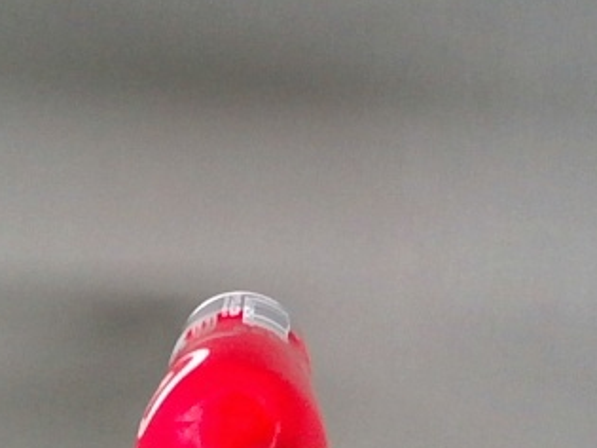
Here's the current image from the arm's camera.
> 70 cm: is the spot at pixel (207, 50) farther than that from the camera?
nope
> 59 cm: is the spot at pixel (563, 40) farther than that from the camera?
nope
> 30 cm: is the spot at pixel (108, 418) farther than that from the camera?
yep
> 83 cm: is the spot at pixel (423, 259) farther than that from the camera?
nope
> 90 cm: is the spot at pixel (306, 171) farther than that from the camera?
nope
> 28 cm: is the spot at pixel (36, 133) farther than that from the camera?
yep
